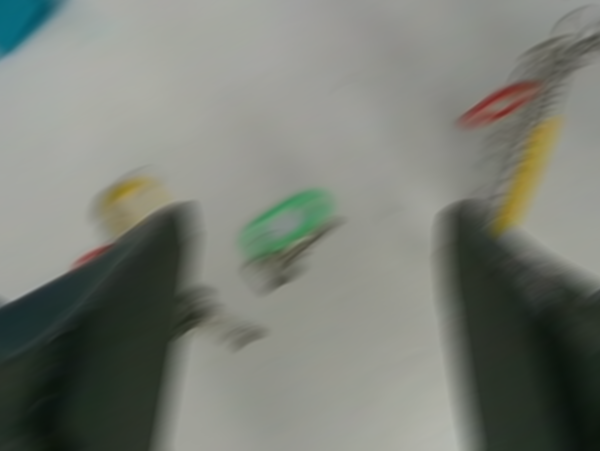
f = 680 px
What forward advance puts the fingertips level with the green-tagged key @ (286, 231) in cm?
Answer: Close to 12.2 cm.
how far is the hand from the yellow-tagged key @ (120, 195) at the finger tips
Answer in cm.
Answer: My estimate: 25.6 cm.
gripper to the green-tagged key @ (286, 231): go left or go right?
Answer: Easy: left.
